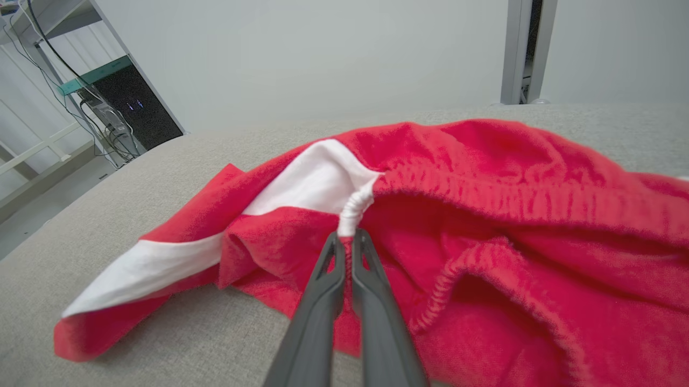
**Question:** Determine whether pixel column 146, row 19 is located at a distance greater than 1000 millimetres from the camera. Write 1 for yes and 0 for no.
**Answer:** 0

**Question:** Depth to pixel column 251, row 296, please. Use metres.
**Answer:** 0.146 metres

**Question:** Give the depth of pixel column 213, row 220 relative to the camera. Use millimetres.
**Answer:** 113 millimetres

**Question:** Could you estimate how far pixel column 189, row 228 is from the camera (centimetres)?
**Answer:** 11.1 centimetres

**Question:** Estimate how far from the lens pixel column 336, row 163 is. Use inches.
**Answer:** 4.1 inches

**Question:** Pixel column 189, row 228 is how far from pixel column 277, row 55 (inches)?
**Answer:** 24.5 inches

